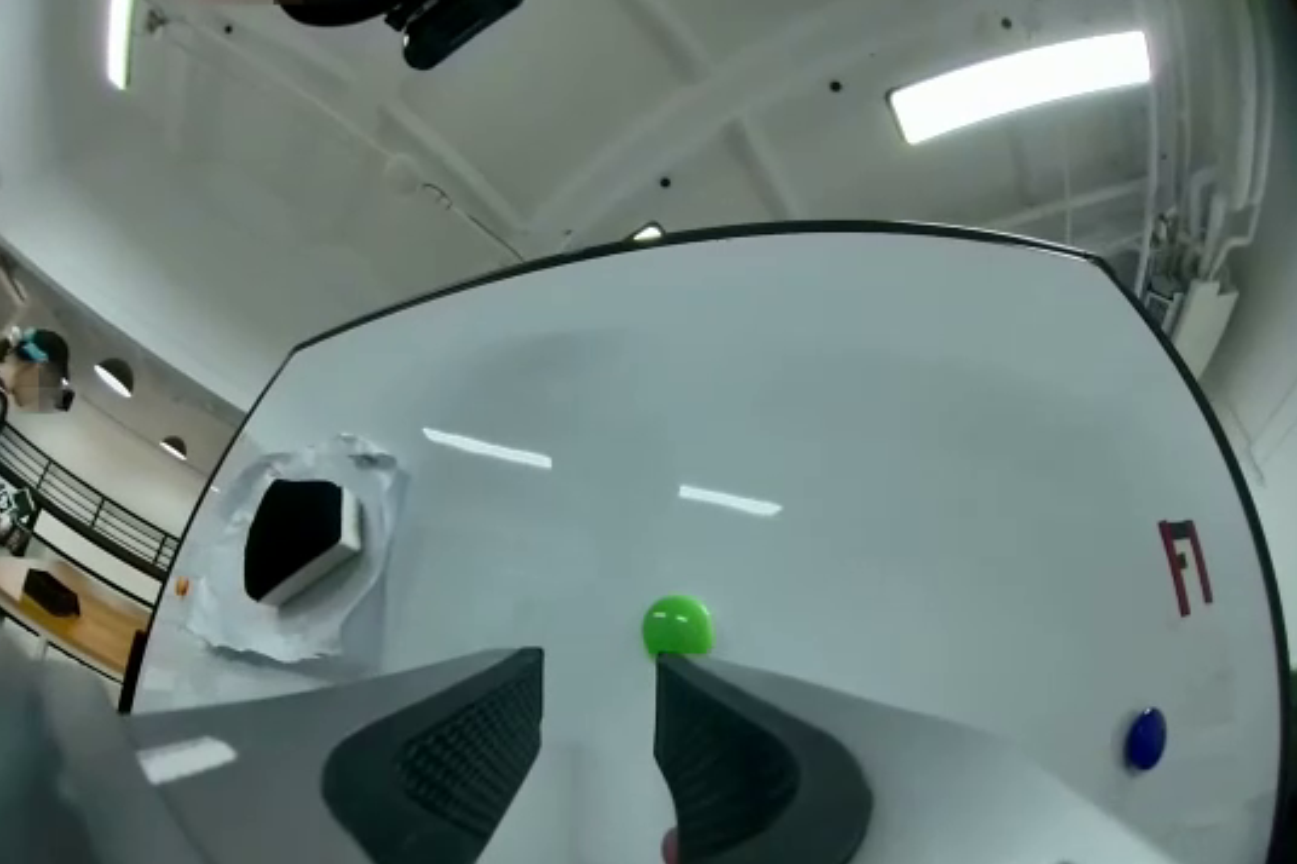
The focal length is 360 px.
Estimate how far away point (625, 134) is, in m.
1.61
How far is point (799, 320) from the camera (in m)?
0.22
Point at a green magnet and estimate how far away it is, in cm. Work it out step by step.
Location: (678, 628)
Endpoints: (642, 625), (712, 625)
Span in the image = 712 - 642 = 70 px
Real span ≈ 3.0 cm
Distance from the camera = focal length · real span / span in the image = 360 · 3.0 / 70 = 15.4 cm
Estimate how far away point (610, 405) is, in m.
0.23
